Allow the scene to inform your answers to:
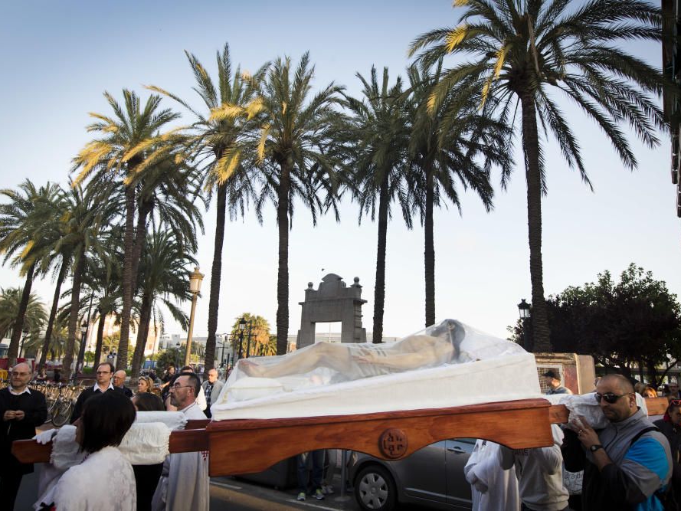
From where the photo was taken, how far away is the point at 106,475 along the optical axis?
237 cm

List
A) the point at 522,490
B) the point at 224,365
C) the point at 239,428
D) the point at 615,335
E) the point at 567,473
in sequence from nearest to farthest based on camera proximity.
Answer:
the point at 239,428
the point at 522,490
the point at 567,473
the point at 615,335
the point at 224,365

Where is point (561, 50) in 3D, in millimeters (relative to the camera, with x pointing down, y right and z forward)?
(-5909, 6353, 13608)

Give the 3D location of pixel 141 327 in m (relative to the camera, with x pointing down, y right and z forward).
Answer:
(4.82, -13.32, 32.62)

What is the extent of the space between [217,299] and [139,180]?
19.9 ft

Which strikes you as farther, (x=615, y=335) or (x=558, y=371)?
(x=615, y=335)

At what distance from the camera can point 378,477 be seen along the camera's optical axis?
268 inches

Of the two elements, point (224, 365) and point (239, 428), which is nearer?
point (239, 428)

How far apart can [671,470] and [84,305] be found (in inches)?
1506

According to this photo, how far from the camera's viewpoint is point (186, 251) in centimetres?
2865

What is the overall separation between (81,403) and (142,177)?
14603 millimetres

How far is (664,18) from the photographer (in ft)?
41.1

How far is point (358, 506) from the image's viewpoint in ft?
23.7

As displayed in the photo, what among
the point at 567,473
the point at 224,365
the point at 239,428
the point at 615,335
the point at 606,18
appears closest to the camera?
the point at 239,428

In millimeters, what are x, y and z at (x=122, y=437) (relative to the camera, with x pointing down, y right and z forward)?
(965, -1155, 2593)

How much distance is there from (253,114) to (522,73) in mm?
8590

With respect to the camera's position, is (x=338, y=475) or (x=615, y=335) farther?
(x=615, y=335)

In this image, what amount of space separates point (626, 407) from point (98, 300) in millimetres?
36958

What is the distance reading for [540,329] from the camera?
13236 millimetres

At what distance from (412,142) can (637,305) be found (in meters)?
25.2

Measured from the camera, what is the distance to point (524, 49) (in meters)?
13.5

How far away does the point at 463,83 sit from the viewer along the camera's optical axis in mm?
14245

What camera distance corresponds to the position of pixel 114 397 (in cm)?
263
